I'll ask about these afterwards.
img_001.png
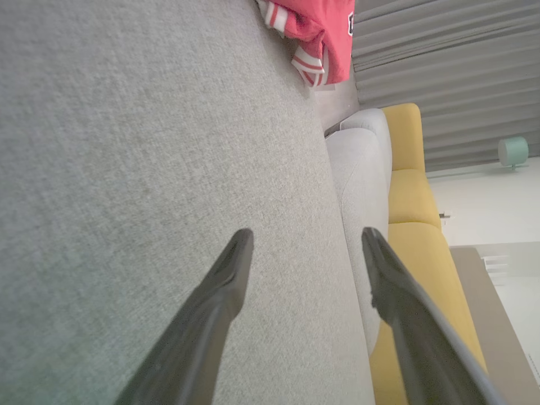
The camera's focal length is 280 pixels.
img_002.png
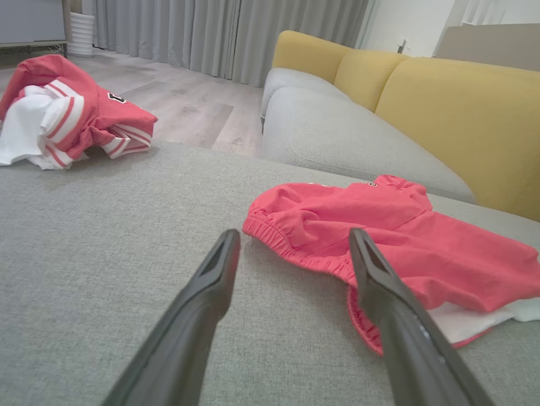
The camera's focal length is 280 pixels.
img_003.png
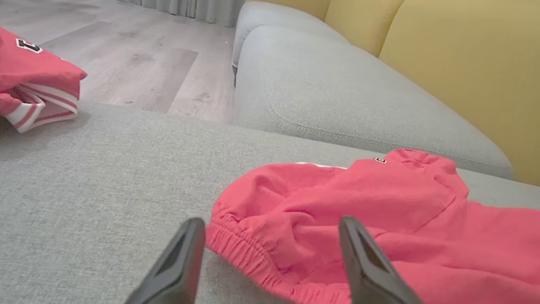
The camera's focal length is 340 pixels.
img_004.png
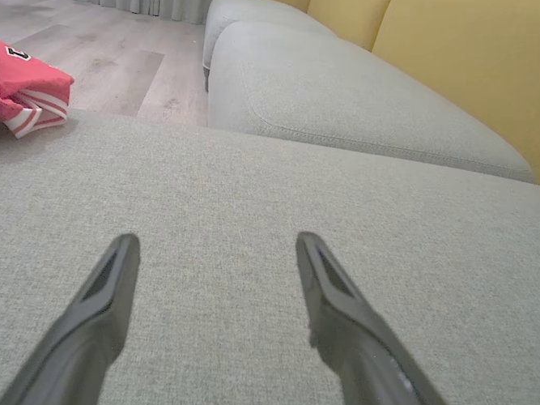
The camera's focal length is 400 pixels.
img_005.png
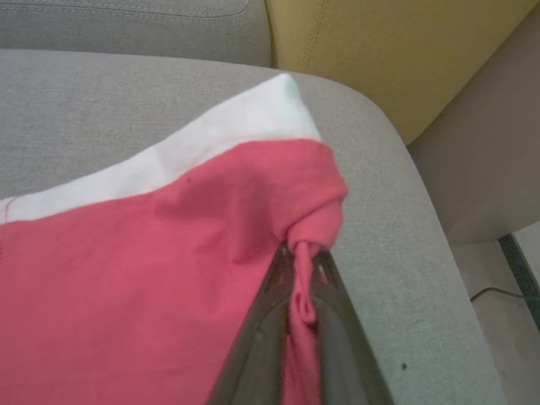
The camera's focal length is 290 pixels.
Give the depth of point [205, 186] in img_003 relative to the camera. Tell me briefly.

0.27 m.

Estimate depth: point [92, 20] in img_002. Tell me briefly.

Depth: 2.67 m.

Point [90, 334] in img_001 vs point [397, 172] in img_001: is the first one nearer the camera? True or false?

True.

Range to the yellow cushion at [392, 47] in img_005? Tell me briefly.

Estimated at 0.37 m.

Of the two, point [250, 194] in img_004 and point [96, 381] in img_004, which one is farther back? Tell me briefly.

Point [250, 194] in img_004, I'd say.

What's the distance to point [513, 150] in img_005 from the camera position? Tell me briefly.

0.41 m.

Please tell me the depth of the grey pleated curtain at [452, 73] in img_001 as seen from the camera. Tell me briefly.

That's 2.96 m.

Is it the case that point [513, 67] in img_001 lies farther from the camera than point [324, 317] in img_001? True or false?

True.

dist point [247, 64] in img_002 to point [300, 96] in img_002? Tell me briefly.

Close to 2.63 m.

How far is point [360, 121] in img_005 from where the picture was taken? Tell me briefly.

The depth is 0.31 m.

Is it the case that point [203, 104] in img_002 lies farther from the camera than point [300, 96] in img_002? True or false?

True.

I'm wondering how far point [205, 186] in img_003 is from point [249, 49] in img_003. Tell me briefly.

Around 1.09 m.

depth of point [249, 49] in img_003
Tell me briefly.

Roughly 1.29 m.

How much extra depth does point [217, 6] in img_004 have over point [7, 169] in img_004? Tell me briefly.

That's about 1.90 m.

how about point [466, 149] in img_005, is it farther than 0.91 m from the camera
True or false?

False.

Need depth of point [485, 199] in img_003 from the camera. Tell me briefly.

Maybe 0.38 m.

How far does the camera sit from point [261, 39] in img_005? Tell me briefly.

It's about 0.42 m away.

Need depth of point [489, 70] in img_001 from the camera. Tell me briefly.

That's 2.81 m.

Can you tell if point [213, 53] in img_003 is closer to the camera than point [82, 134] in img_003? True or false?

False.

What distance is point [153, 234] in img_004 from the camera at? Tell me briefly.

It's roughly 0.25 m from the lens.

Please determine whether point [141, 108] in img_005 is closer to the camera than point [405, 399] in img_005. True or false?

False.

